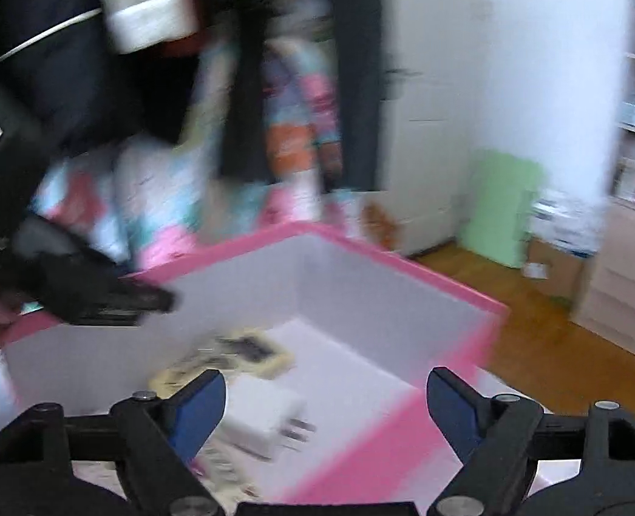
Q: Is the surface at (493, 255) farther from the camera than the cream remote seen at (229, 471), or is it the other way around?
A) the surface at (493, 255)
B) the cream remote seen at (229, 471)
A: A
Q: Is the surface at (306, 127) farther from the camera than the box seen at (368, 438), or is it the other way around?
A) the box seen at (368, 438)
B) the surface at (306, 127)
A: B
Q: Is the charger seen at (265, 420) farther from the camera than the surface at (592, 266), or is it the other way around?
A) the charger seen at (265, 420)
B) the surface at (592, 266)
A: B
Q: Is the surface at (461, 151) farther from the camera than the surface at (176, 90), or is it the other way around?
A) the surface at (176, 90)
B) the surface at (461, 151)
A: B
